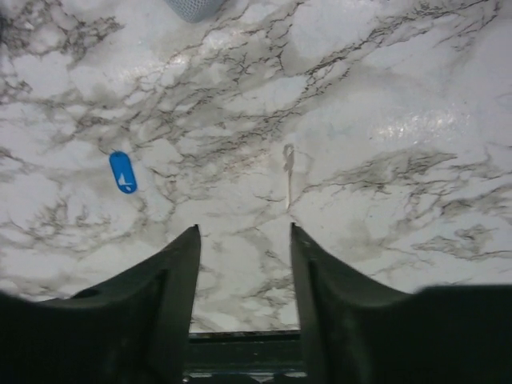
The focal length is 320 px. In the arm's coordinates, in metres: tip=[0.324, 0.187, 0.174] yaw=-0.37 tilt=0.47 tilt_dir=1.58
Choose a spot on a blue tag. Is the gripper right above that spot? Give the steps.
Blue tag: pixel (120, 160)
Spot straight below the gripper: (283, 142)
Offset right in the image ≈ -0.171 m
Offset up in the image ≈ -0.024 m
Image right, in the arm's axes = (cos(yaw), sin(yaw)) = (cos(-0.37), sin(-0.37)) = (0.932, -0.362)
Image up, in the arm's axes = (-sin(yaw), cos(yaw)) = (0.362, 0.932)
Move = offset right × image right + offset up × image up = -0.171 × (0.932, -0.362) + (-0.024) × (0.362, 0.932) = (-0.168, 0.040) m
New position = tip + move = (0.324, 0.187) + (-0.168, 0.040) = (0.156, 0.227) m
Length of the move = √((-0.168)² + 0.040²) = 0.173 m
Lined up (within 0.02 m)? 0.173 ≥ 0.02, so no
